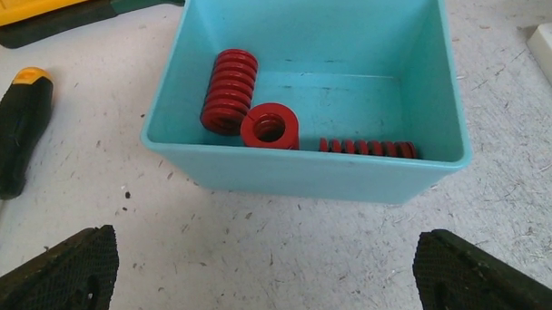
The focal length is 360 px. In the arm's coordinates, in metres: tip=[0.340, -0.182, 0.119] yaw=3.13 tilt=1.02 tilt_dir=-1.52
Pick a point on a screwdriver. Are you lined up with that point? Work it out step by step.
Screwdriver: at (24, 111)
Spot straight below the gripper: (291, 300)
Error right in the image ≈ -0.178 m
Error up in the image ≈ 0.114 m
Image right, in the arm's axes = (cos(yaw), sin(yaw)) = (cos(3.13), sin(3.13)) = (-1.000, 0.012)
Image up, in the arm's axes = (-sin(yaw), cos(yaw)) = (-0.012, -1.000)
Move = error right × image right + error up × image up = -0.178 × (-1.000, 0.012) + 0.114 × (-0.012, -1.000) = (0.177, -0.116) m
Target = tip + move = (0.340, -0.182) + (0.177, -0.116) = (0.517, -0.298) m
Length of the move = √(0.177² + (-0.116)²) = 0.212 m
Lined up (within 0.02 m)? 0.212 ≥ 0.02, so no
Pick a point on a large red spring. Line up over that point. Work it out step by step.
Large red spring: at (228, 101)
Spot straight below the gripper: (291, 300)
Error right in the image ≈ -0.033 m
Error up in the image ≈ 0.105 m
Image right, in the arm's axes = (cos(yaw), sin(yaw)) = (cos(3.13), sin(3.13)) = (-1.000, 0.012)
Image up, in the arm's axes = (-sin(yaw), cos(yaw)) = (-0.012, -1.000)
Move = error right × image right + error up × image up = -0.033 × (-1.000, 0.012) + 0.105 × (-0.012, -1.000) = (0.032, -0.105) m
Target = tip + move = (0.340, -0.182) + (0.032, -0.105) = (0.372, -0.287) m
Length of the move = √(0.032² + (-0.105)²) = 0.110 m
Lined up already (within 0.02 m)? 0.110 ≥ 0.02, so no
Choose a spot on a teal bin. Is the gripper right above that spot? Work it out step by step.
Teal bin: at (359, 60)
Spot straight below the gripper: (291, 300)
Error right in the image ≈ 0.051 m
Error up in the image ≈ 0.143 m
Image right, in the arm's axes = (cos(yaw), sin(yaw)) = (cos(3.13), sin(3.13)) = (-1.000, 0.012)
Image up, in the arm's axes = (-sin(yaw), cos(yaw)) = (-0.012, -1.000)
Move = error right × image right + error up × image up = 0.051 × (-1.000, 0.012) + 0.143 × (-0.012, -1.000) = (-0.053, -0.142) m
Target = tip + move = (0.340, -0.182) + (-0.053, -0.142) = (0.287, -0.324) m
Length of the move = √((-0.053)² + (-0.142)²) = 0.152 m
Lined up (within 0.02 m)? 0.152 ≥ 0.02, so no
